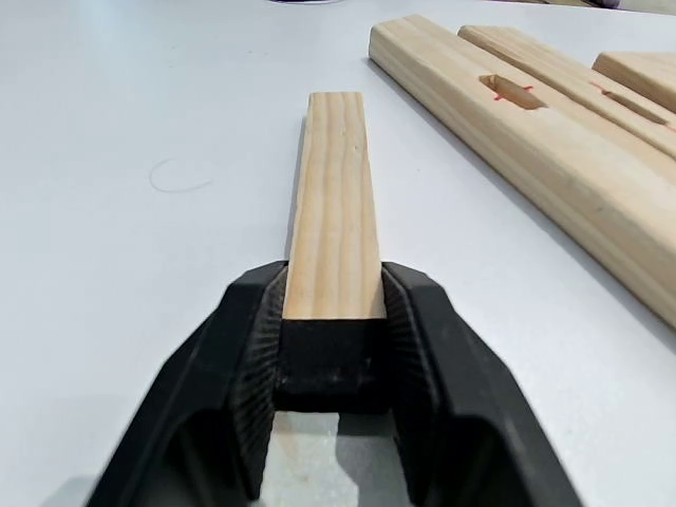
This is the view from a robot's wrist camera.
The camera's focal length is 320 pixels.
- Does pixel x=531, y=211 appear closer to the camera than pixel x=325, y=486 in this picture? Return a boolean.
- False
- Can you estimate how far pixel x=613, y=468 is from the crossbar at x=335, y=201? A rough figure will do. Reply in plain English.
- Close to 11 centimeters.
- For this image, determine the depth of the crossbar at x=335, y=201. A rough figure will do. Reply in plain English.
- Estimated at 12 centimeters.
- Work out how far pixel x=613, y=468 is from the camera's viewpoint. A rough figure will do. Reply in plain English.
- Roughly 8 centimeters.
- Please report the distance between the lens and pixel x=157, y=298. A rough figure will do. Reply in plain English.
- Around 11 centimeters.
